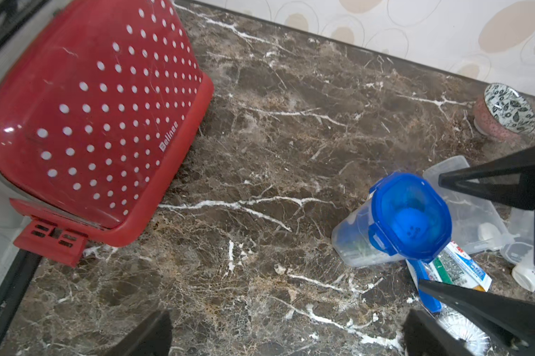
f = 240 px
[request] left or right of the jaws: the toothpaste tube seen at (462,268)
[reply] Right.
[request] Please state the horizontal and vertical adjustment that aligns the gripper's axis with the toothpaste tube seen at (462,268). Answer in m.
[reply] Right 0.242m / down 0.151m.
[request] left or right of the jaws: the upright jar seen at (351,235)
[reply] Right.
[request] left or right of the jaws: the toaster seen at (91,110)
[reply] Left.
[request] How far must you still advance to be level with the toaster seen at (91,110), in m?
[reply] About 0.156m.
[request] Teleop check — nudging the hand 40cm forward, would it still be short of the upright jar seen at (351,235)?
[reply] No.
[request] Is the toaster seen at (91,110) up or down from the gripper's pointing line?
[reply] Up.
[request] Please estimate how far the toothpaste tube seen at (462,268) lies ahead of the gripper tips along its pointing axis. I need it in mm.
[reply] About 185mm.
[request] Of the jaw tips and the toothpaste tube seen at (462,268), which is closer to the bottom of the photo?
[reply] The jaw tips.
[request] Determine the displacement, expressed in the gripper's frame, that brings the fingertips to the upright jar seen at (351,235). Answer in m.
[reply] Right 0.081m / down 0.096m / forward 0.182m.
